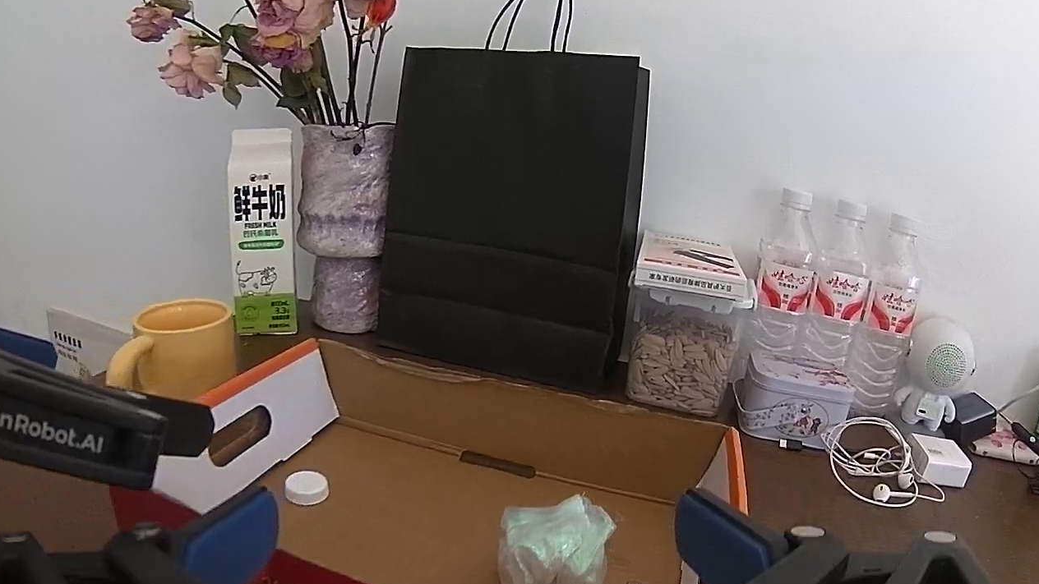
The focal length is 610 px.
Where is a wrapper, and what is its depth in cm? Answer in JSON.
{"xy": [554, 549], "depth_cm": 29.5}
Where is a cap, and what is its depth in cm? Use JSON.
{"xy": [306, 487], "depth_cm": 39.6}
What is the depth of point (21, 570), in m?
0.066
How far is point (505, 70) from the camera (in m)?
0.554
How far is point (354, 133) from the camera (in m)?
0.609
